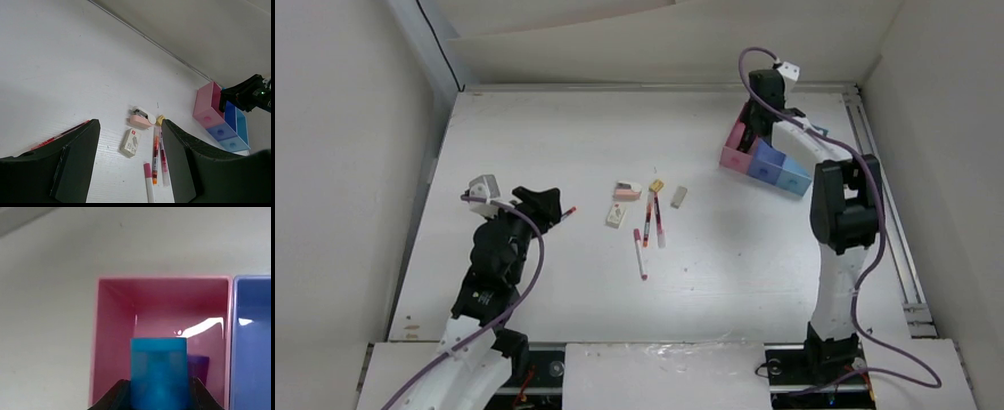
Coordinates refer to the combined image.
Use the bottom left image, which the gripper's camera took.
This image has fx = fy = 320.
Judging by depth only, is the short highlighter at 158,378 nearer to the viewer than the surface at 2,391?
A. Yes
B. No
A.
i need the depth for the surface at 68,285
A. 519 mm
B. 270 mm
B.
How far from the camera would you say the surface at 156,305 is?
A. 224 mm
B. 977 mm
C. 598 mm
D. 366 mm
A.
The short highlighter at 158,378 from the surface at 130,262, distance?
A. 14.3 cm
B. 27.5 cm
A.
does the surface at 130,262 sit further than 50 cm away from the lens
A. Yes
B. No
B.
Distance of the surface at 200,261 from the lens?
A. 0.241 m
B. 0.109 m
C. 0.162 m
A.
